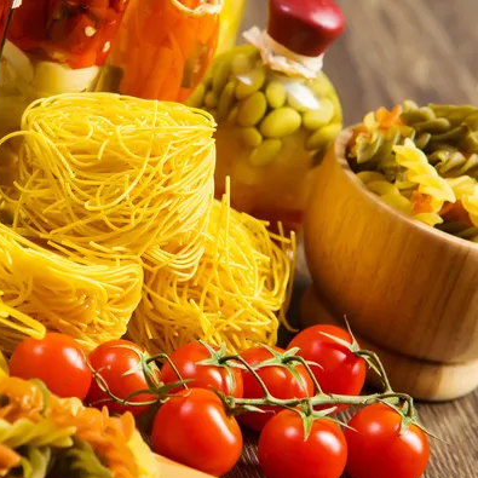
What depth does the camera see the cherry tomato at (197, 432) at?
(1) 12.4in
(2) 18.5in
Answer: 2
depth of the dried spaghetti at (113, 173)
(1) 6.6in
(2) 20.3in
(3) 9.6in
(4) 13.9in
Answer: 2
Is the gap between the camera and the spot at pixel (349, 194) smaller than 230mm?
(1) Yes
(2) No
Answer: 2
